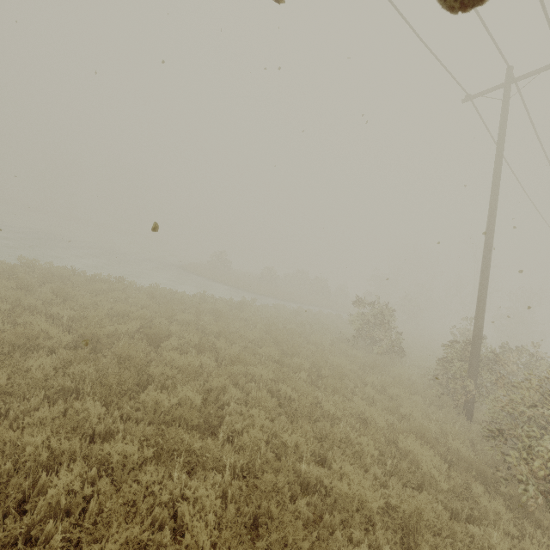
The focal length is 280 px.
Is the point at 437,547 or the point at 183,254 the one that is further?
the point at 183,254

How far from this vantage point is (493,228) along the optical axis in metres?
9.30

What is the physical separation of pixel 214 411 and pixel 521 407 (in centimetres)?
621

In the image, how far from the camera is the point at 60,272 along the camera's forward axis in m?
11.7

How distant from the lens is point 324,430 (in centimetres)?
602

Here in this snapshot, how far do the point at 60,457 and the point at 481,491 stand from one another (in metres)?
7.07

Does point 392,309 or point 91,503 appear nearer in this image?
point 91,503

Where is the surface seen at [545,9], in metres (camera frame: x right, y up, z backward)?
(7.27, 7.15, -7.39)

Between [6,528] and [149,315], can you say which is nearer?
[6,528]

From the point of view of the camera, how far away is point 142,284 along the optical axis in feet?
56.7

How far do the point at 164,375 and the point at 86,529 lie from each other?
3011 millimetres

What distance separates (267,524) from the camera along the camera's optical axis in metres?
3.60

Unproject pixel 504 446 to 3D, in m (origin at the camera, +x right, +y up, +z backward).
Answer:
(5.88, -4.40, -7.05)

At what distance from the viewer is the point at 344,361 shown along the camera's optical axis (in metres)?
9.78

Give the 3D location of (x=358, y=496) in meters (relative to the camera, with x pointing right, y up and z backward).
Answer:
(1.18, -3.13, -3.89)

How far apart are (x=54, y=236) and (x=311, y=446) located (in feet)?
101

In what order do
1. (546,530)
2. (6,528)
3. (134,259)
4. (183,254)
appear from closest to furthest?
(6,528), (546,530), (134,259), (183,254)

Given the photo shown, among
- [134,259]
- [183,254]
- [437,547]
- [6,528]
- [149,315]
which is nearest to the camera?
[6,528]

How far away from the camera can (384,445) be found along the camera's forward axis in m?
5.75

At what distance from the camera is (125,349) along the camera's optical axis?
627 centimetres
